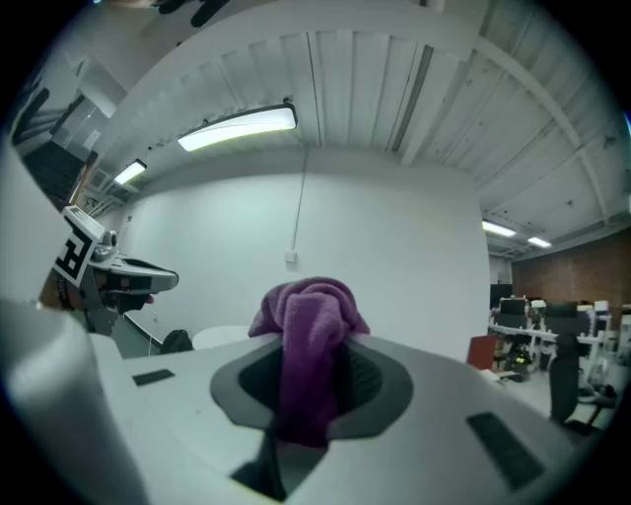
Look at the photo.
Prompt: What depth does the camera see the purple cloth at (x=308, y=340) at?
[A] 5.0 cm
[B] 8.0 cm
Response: [B] 8.0 cm

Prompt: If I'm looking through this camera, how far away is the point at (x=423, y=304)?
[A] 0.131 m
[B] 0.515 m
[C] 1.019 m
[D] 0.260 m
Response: [C] 1.019 m

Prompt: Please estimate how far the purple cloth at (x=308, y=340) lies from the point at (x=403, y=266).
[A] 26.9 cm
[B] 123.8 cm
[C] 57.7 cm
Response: [B] 123.8 cm

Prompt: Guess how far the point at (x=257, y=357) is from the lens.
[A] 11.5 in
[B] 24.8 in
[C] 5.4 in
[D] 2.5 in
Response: [D] 2.5 in

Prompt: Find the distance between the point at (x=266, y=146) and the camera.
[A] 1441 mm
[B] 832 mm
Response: [A] 1441 mm

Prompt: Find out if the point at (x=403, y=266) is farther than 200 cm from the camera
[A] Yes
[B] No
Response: [B] No

